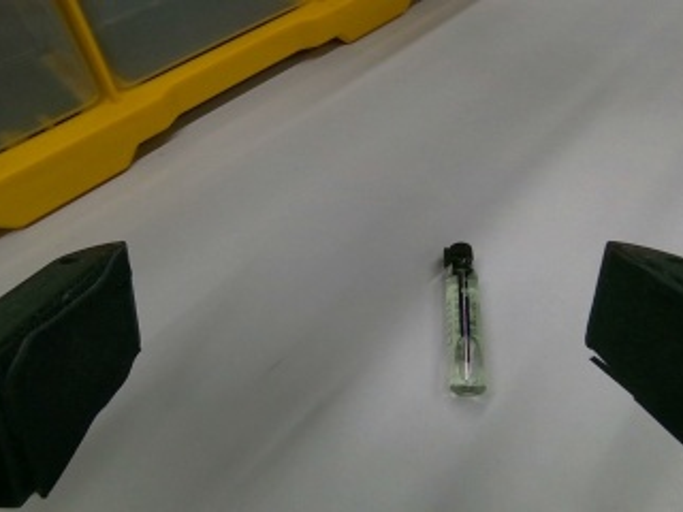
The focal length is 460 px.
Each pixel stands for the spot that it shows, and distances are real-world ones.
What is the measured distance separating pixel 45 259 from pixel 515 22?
0.275 metres

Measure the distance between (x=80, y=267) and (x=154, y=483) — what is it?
0.073 m

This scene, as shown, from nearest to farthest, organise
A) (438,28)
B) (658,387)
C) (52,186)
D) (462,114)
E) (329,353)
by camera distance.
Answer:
(658,387), (329,353), (52,186), (462,114), (438,28)

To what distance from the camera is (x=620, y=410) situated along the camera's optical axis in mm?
132

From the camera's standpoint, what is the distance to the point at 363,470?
123 millimetres

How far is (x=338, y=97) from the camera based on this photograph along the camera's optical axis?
23.1 cm

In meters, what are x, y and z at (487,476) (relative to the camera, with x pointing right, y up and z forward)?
(0.038, -0.058, 0.122)

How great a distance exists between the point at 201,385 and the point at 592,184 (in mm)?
166

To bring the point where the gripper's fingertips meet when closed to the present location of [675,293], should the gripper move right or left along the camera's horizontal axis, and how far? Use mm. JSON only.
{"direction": "right", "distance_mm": 44}

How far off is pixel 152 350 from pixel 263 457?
0.166 ft

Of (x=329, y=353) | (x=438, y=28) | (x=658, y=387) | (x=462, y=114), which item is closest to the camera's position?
(x=658, y=387)

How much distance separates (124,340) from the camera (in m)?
0.087

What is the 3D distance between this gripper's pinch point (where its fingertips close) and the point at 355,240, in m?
0.062

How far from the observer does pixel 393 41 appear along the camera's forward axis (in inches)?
10.34

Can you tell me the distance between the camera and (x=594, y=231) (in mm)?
173

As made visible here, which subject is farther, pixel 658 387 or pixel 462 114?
pixel 462 114

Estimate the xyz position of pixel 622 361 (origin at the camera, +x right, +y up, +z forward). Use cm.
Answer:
(4.9, -1.9, 8.2)

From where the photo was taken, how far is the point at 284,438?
0.423ft

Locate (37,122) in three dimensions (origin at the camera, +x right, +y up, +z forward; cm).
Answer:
(-11.8, 5.2, 17.6)

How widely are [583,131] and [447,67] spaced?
78 mm

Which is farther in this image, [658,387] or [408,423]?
[408,423]

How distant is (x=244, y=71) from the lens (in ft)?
0.732

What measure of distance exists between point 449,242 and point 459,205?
20mm

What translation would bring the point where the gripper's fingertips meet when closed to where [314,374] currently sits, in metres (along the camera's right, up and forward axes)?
(-0.015, -0.034, 0.029)

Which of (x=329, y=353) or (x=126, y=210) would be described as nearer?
(x=329, y=353)

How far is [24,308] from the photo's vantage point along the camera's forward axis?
2.61 inches

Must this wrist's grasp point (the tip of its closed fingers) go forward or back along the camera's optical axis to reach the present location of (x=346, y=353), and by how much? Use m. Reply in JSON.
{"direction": "forward", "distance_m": 0.033}
